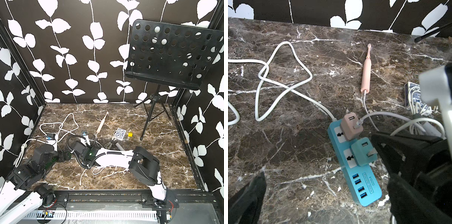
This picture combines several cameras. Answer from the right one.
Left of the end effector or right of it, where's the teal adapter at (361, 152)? right
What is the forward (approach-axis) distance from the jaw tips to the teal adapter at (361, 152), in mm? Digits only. 102
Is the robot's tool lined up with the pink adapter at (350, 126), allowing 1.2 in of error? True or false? false
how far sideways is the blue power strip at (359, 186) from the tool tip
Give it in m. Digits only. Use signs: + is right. 0.066
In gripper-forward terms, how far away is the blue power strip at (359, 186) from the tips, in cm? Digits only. 8.5
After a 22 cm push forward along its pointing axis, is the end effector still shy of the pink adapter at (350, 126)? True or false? false
